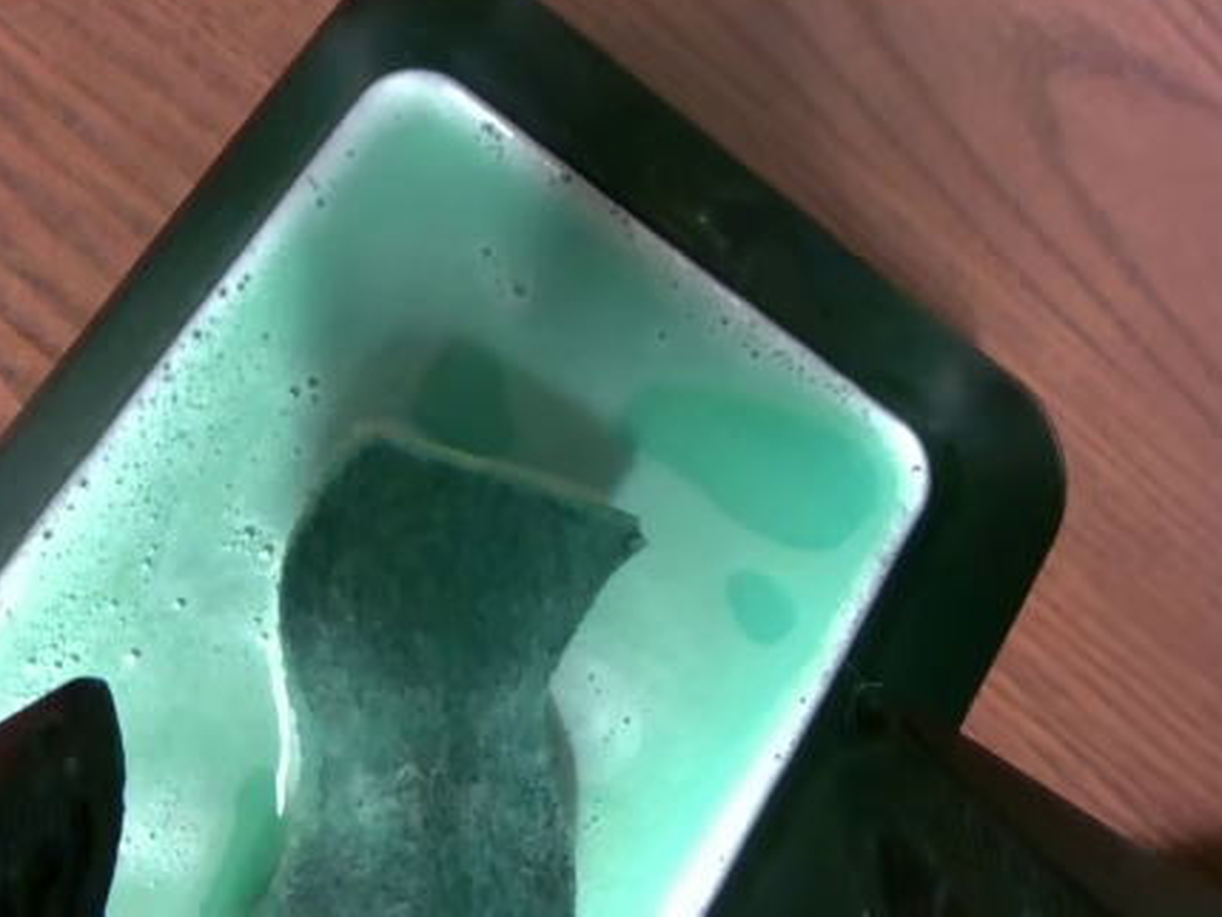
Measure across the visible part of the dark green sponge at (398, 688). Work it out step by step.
Actual size: about 5.5 cm
Endpoints: (285, 667), (556, 718)
Size in the image = sqrt((556 - 285)^2 + (718 - 667)^2) = 276 px
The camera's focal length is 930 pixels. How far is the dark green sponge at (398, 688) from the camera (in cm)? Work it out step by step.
Distance = focal length * actual size / size in the image = 930 * 5.5 / 276 = 18.5 cm
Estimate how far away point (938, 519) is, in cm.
23.6
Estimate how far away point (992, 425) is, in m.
0.214
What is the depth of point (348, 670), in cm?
17.6
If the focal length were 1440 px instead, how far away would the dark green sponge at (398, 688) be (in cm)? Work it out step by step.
Distance = focal length * actual size / size in the image = 1440 * 5.5 / 276 = 28.7 cm
